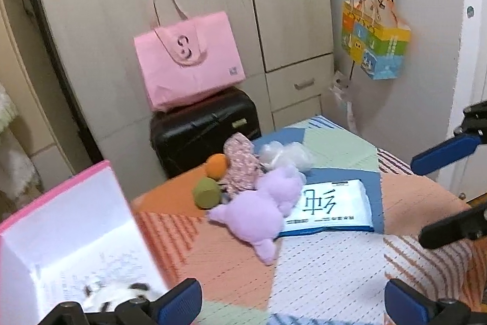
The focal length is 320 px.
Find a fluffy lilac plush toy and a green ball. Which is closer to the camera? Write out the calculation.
Fluffy lilac plush toy: pixel (254, 215), depth ≈ 36.4 cm
Green ball: pixel (206, 192), depth ≈ 41.6 cm
Compare the depths: 36.4 < 41.6
Closer: fluffy lilac plush toy
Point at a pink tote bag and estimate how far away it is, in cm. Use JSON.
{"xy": [190, 60], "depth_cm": 88.0}
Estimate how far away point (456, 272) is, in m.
0.32
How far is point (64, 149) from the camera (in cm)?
100.1
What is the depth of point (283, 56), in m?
1.17
